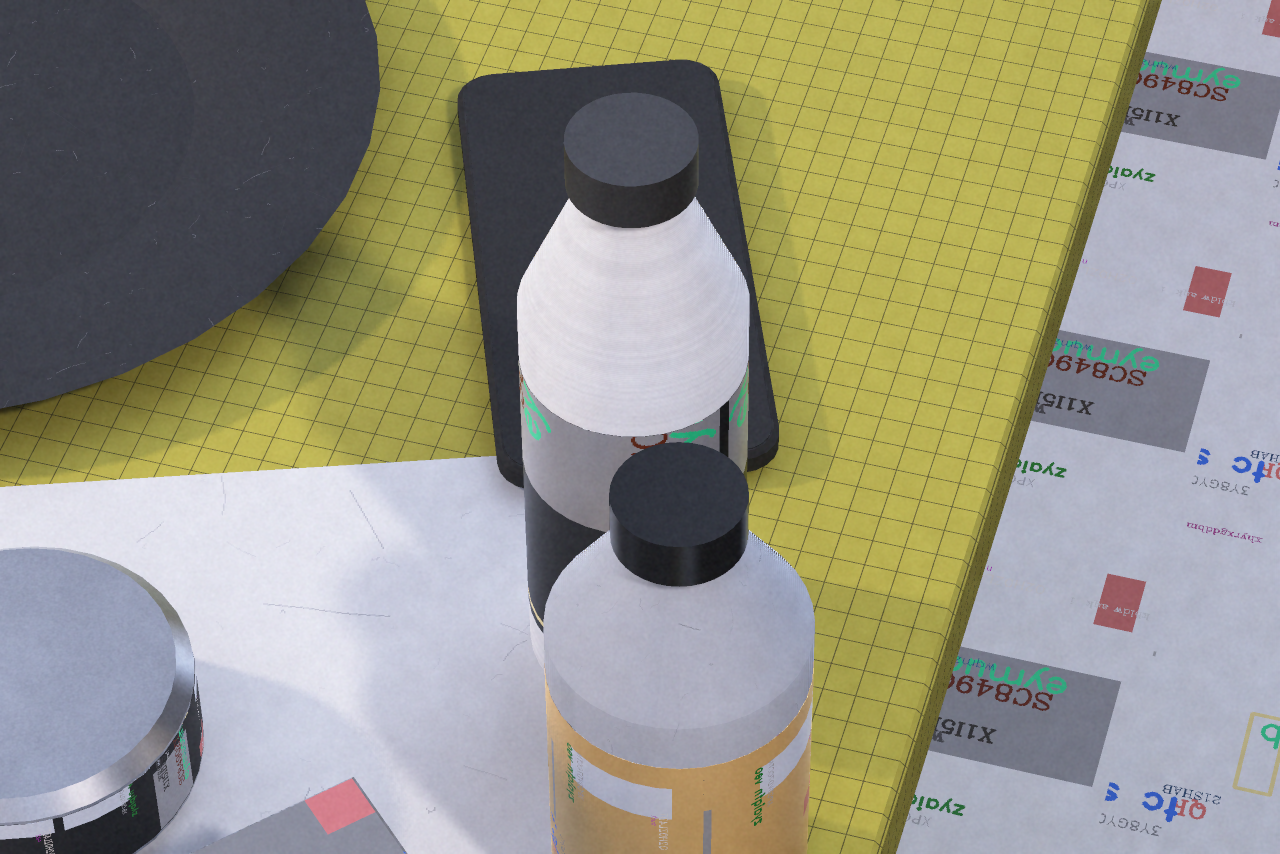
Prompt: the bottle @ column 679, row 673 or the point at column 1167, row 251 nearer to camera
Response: The bottle @ column 679, row 673

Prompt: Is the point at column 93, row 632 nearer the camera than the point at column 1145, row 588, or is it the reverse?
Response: The point at column 93, row 632

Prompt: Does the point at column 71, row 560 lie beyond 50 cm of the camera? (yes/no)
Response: Yes

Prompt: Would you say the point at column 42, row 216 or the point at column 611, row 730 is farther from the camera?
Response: The point at column 42, row 216

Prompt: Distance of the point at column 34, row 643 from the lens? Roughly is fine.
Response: 102 cm

